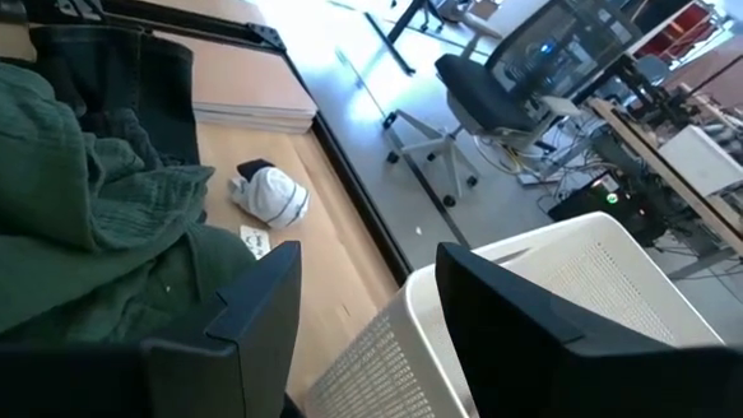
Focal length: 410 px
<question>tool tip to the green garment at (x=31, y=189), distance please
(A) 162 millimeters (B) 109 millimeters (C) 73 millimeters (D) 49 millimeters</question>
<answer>A</answer>
